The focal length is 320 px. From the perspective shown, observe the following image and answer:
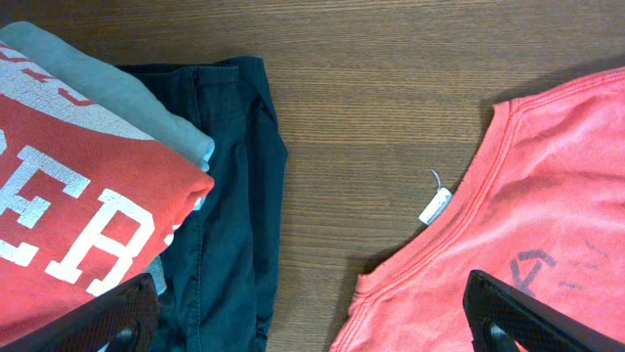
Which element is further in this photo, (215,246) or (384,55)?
(384,55)

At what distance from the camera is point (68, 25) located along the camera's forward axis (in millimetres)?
290

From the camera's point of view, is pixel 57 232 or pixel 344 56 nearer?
pixel 57 232

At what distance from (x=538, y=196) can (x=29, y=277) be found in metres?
0.328

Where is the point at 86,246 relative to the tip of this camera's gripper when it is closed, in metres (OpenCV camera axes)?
(-0.117, 0.002, 0.067)

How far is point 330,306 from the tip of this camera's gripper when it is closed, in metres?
0.175

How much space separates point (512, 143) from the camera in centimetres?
24.9

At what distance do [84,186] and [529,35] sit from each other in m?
0.333

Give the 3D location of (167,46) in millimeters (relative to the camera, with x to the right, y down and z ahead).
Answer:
(-131, -116, 281)

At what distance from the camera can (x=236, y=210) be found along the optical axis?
0.762ft

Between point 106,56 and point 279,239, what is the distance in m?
0.228

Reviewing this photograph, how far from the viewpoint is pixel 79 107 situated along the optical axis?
17.0 cm

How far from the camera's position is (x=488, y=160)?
0.251 metres

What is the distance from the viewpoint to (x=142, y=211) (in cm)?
17.0

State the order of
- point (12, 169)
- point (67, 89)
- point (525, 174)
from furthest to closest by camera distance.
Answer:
point (525, 174)
point (67, 89)
point (12, 169)

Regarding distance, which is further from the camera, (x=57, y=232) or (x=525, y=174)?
(x=525, y=174)

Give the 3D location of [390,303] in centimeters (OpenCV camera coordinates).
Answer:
(6.0, 10.0, 24.9)

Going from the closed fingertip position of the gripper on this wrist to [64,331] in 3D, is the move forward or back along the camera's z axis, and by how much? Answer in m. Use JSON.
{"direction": "back", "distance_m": 0.033}

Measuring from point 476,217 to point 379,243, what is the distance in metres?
0.078

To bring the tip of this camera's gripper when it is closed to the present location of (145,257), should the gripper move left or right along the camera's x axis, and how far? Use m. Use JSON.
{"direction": "left", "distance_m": 0.093}

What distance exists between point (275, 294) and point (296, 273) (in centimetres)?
2.3

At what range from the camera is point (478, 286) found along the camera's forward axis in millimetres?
88

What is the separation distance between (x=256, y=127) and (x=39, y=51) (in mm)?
145

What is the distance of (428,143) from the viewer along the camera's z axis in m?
0.258

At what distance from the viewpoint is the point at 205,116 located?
22.5cm

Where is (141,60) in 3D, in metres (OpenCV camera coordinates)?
(-0.155, -0.105, 0.282)

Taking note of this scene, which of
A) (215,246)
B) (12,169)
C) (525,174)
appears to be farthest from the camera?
(525,174)
